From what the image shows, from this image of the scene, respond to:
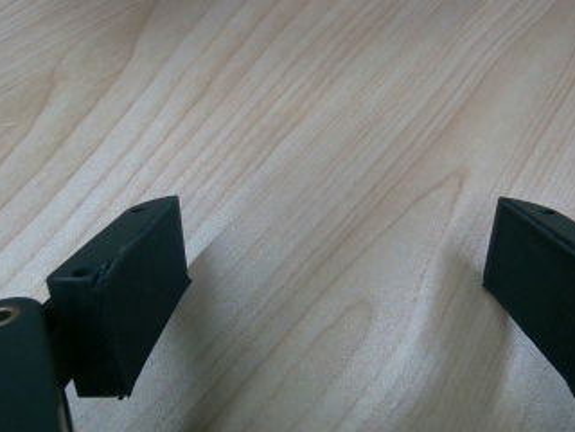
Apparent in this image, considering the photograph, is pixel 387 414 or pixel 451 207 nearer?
pixel 387 414

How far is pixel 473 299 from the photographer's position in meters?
0.098

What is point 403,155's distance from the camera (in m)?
0.117

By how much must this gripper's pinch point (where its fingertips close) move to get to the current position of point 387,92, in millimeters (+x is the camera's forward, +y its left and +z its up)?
(15, -18, 49)

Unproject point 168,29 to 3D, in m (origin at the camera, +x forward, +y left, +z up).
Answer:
(0.145, 0.044, 0.068)

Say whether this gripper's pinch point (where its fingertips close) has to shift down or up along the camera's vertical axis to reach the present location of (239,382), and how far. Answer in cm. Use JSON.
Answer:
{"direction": "down", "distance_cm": 3.1}

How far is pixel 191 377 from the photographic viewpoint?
0.093 metres

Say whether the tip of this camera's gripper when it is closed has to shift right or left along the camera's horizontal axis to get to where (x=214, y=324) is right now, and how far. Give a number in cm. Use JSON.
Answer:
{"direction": "left", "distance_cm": 3.3}

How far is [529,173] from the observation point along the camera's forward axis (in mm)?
113

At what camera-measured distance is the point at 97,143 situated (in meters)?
0.123

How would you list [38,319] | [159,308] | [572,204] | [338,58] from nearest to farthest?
[38,319] < [159,308] < [572,204] < [338,58]

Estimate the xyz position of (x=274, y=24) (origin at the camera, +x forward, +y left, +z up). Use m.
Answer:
(0.144, 0.005, 0.071)

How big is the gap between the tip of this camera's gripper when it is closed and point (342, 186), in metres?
0.016

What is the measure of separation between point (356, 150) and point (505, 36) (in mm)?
77

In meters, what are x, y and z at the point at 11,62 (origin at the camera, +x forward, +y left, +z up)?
(0.140, 0.096, 0.054)

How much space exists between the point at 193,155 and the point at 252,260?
39 millimetres

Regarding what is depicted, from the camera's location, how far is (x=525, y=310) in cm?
7.6

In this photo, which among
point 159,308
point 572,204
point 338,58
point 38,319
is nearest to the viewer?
point 38,319

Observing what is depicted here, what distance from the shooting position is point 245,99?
12.9cm

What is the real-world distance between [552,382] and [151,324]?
9.2 centimetres

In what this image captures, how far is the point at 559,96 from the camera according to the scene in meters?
0.125

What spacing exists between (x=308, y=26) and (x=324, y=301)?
0.102 m

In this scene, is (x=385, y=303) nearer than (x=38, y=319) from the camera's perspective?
No

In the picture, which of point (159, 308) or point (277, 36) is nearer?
point (159, 308)

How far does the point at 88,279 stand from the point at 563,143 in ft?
0.438

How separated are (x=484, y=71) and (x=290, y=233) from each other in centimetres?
9.0

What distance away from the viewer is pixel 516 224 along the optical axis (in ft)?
0.253
